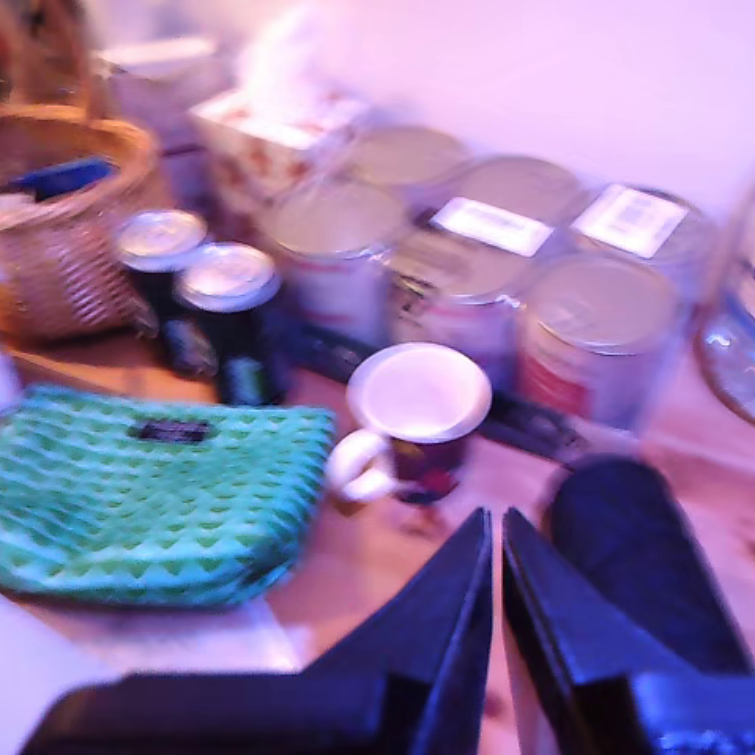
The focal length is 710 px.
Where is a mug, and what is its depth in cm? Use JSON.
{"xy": [420, 396], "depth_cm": 45.4}
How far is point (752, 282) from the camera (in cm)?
49.5
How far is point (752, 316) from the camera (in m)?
0.504
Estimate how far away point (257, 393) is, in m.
0.516
